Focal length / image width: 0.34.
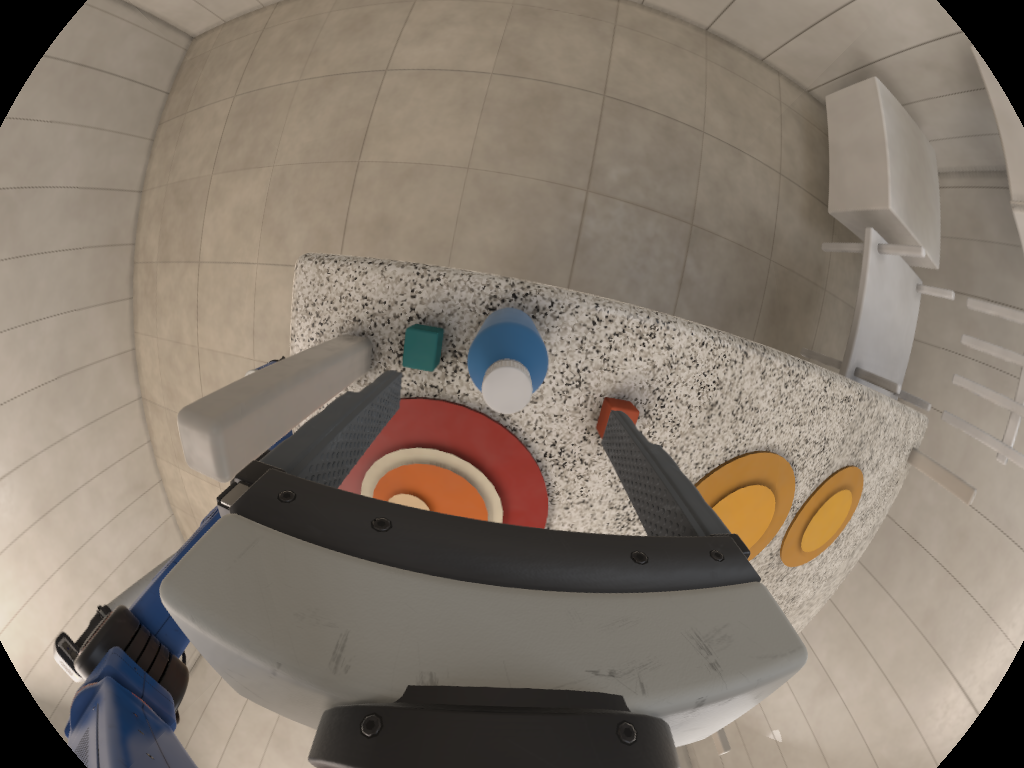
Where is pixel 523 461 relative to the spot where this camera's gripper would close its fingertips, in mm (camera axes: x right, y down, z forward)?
(20, 92, 262)

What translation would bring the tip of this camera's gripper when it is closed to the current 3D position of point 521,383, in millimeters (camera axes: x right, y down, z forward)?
(10, -16, 6)

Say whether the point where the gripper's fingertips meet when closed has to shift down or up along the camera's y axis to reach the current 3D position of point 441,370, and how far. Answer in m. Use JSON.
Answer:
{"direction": "up", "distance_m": 0.033}

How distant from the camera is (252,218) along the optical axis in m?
0.988

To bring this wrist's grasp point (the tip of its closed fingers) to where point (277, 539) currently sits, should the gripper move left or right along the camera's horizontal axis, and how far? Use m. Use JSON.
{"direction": "left", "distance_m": 0.041}

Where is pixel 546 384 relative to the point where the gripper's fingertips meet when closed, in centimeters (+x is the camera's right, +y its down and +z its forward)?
(4.9, -1.5, 23.7)

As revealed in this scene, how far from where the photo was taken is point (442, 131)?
931 millimetres

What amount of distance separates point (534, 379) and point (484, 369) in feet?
0.128

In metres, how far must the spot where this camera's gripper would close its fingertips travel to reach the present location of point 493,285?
0.243

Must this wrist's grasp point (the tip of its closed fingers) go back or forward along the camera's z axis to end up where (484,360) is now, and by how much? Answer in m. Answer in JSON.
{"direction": "forward", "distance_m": 0.045}

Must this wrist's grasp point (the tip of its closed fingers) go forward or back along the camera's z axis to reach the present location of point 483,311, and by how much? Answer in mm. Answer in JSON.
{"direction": "forward", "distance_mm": 209}

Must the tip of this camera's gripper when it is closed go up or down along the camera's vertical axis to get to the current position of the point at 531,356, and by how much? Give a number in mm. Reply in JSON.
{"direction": "up", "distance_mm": 36}

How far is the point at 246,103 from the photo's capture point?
0.813m

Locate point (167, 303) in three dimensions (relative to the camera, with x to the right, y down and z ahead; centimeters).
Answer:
(-170.9, -39.9, 106.6)

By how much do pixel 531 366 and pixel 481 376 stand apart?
0.038 metres

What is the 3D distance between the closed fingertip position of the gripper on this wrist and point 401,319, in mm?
269

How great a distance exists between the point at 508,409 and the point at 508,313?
150mm

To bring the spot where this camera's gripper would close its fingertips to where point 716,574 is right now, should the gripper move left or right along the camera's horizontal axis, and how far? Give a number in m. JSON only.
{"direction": "right", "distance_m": 0.054}

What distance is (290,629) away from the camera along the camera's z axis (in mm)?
35

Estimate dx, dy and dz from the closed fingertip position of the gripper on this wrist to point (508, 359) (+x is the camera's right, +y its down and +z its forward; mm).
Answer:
(2, -32, 20)
